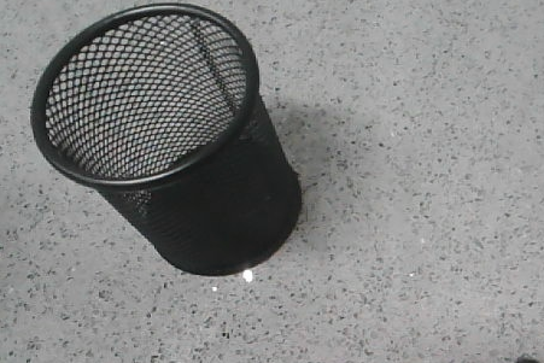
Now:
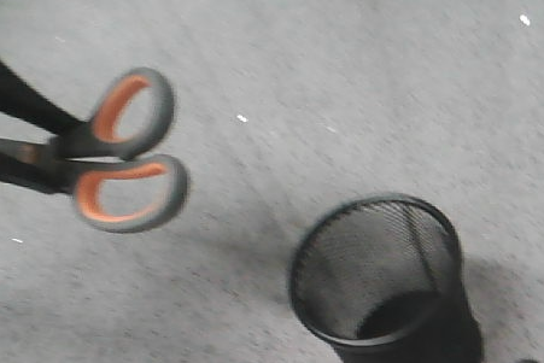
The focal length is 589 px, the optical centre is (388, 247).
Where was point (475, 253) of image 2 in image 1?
[296, 96]
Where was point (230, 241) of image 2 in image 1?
out of view
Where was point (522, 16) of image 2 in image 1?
out of view
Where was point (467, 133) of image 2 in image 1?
out of view
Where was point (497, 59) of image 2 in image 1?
out of view
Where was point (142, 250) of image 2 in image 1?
out of view
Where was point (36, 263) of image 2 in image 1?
out of view
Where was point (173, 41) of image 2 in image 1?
out of view
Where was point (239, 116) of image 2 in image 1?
out of view
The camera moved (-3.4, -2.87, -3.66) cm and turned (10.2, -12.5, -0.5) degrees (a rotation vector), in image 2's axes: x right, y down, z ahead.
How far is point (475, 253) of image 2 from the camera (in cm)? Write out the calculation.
Match in image 1: (296, 96)
Lens distortion: small
With the camera's turn undone = (296, 96) rotated by (-10.2, 12.5, 0.5) degrees = (427, 205)
Shift in x = 427 − 475 = -48 px
Pixels from centre = 427 − 388 = 39 px
Depth = (focal length × move right − pixels from centre × move ahead) / shift = (589 × (-3.4) − 39 × (-3.66)) / (-48) = (-2002.6 − (-142.74)) / (-48) = -1859.86 / (-48) = 38.7 cm
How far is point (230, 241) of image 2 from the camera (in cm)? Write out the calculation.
Match in image 1: out of view, so can't triangulate
Estimated depth ≈ 45.8 cm
